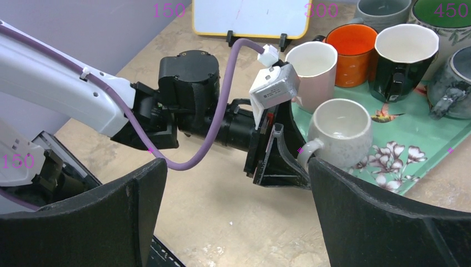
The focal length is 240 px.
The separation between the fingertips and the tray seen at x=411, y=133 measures 0.379 metres.
